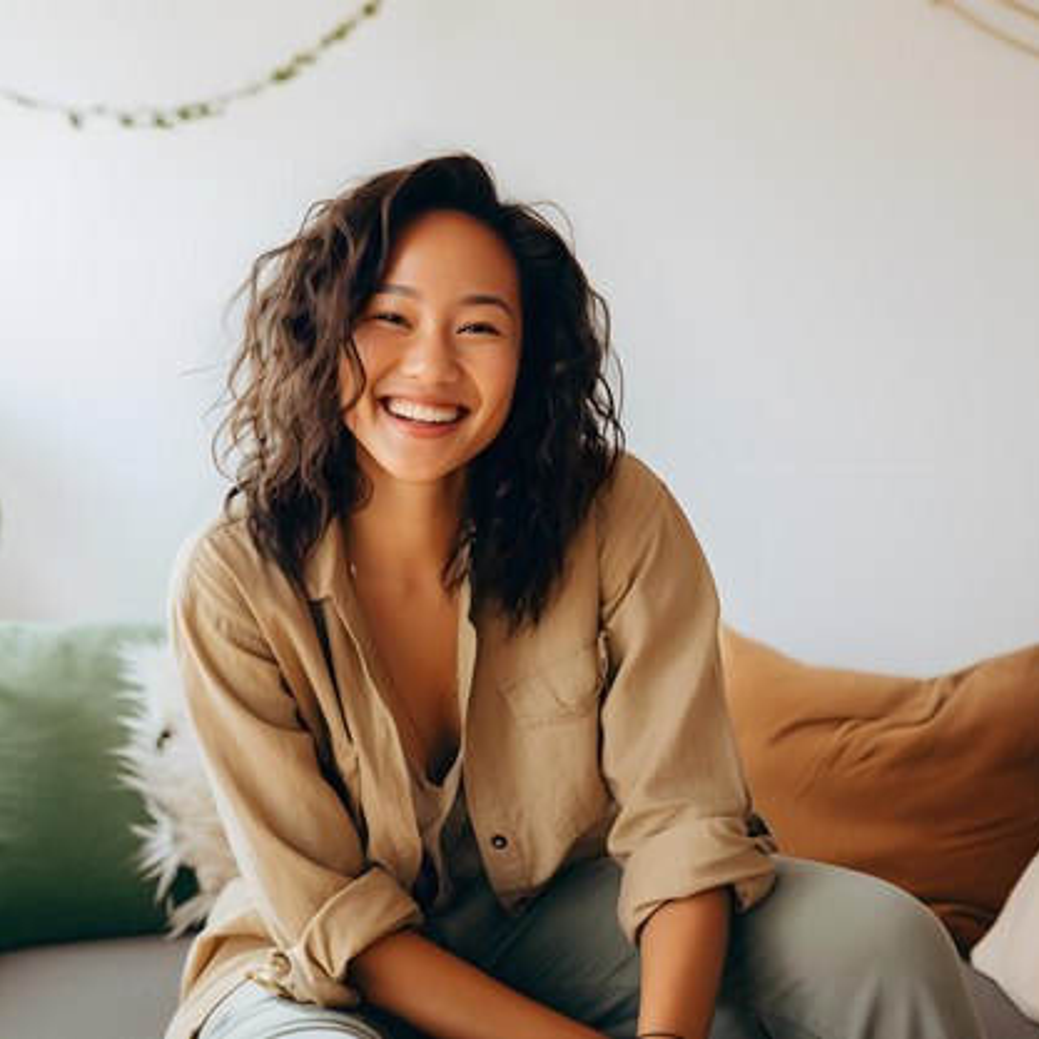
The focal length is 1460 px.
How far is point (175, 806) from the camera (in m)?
1.678
